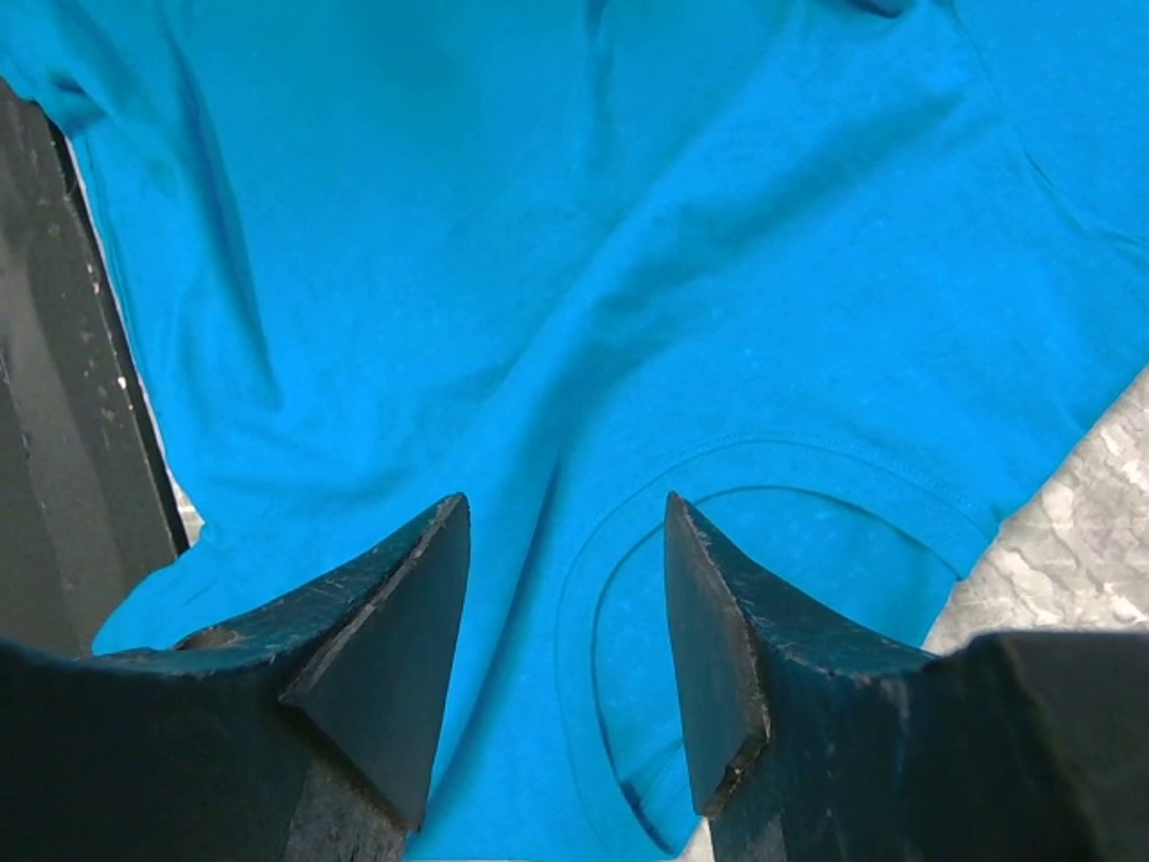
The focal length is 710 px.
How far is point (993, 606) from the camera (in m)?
0.257
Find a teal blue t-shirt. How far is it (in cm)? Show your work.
Location: (796, 264)
Edges: (160, 430), (1087, 430)
Size in the image = 1087 - 160 = 927 px
True size ≈ 38.8 cm
Depth = focal length · true size / size in the image = 710 · 38.8 / 927 = 29.7 cm
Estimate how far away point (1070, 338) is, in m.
0.251
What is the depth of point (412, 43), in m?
0.321
